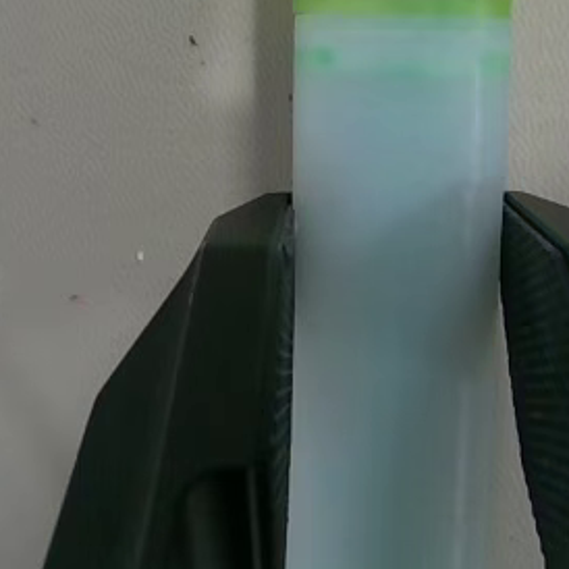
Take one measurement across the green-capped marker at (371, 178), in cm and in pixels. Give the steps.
Real span ≈ 2.5 cm
Edges: (293, 175), (502, 183)
Apparent span = √((502 - 293)² + (183 - 175)²) = 209 px
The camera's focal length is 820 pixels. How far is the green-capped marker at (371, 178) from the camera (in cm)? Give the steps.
Depth = focal length · real span / apparent span = 820 · 2.5 / 209 = 9.8 cm
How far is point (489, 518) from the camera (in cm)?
9.8
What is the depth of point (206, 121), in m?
0.106
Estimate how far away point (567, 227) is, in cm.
8.8
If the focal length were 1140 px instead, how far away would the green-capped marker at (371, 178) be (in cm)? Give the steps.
Depth = focal length · real span / apparent span = 1140 · 2.5 / 209 = 13.6 cm
